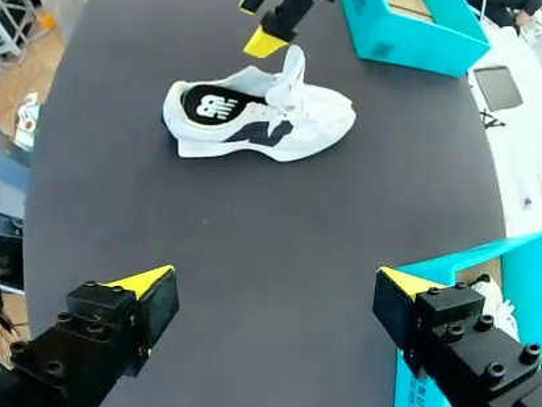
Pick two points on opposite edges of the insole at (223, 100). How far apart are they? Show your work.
Real size: about 4.8 cm
Edge pixels: (223, 88), (223, 123)
Apparent size = 123 - 88 = 35 px
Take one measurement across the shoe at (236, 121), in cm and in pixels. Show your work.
Real size: about 24.5 cm
Edge pixels: (177, 140), (334, 90)
Apparent size = sqrt((334 - 177)^2 + (140 - 90)^2) = 165 px
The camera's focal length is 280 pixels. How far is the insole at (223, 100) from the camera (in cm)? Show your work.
Distance from the camera = focal length * real size / apparent size = 280 * 4.8 / 35 = 38.4 cm
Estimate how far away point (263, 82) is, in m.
0.358
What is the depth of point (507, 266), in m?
0.422
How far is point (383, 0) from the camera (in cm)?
39.9
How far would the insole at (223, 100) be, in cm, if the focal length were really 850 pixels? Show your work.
Distance from the camera = focal length * real size / apparent size = 850 * 4.8 / 35 = 116.6 cm
